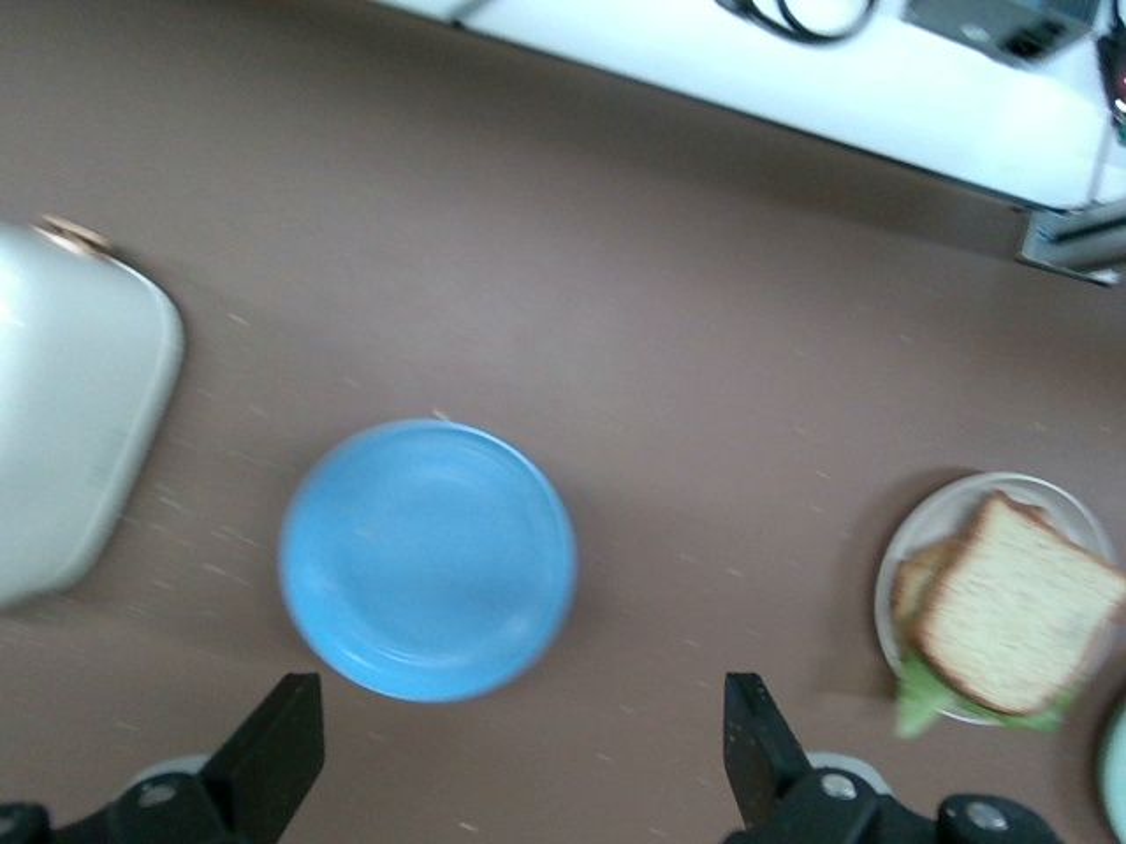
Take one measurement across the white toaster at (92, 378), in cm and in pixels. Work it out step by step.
Actual size ≈ 22.3 cm
Endpoints: (92, 232), (92, 565)
Size in pixels = 565 - 232 = 333 px
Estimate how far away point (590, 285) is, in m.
0.500
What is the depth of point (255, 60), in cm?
46.6
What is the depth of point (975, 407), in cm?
53.8
